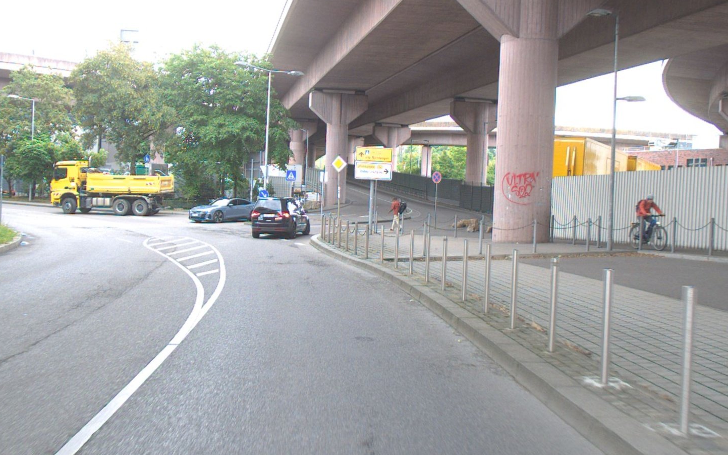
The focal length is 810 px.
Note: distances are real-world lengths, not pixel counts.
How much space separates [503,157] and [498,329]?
19.7 metres

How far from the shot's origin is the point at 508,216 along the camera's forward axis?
1123 inches

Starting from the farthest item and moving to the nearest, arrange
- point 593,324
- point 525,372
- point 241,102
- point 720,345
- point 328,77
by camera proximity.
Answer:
point 328,77 > point 241,102 > point 593,324 > point 720,345 > point 525,372

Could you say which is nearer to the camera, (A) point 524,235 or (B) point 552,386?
(B) point 552,386

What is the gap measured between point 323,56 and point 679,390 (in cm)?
6222

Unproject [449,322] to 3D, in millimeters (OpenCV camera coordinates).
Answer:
(1206, 1271, 11555)

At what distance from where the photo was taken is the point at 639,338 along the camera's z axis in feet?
31.6

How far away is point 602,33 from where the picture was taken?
47975mm

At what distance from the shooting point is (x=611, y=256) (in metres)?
22.6

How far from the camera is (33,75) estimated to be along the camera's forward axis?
232 ft

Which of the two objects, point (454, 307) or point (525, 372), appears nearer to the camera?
point (525, 372)

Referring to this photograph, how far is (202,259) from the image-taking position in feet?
74.5

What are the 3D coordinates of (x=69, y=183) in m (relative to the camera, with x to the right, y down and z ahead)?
(-19.62, -2.81, 53.61)

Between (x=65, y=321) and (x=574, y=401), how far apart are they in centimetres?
701

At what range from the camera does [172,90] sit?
203 feet

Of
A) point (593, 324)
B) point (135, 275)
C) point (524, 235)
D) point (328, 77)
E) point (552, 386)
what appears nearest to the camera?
point (552, 386)

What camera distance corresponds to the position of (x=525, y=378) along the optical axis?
7642 millimetres

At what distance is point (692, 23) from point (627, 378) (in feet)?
126

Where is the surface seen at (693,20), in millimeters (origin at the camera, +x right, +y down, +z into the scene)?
(16141, -9662, 40385)

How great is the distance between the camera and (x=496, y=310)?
11.4 meters

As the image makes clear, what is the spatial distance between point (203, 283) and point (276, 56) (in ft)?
198

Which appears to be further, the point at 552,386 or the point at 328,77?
the point at 328,77

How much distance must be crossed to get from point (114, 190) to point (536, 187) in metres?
33.7
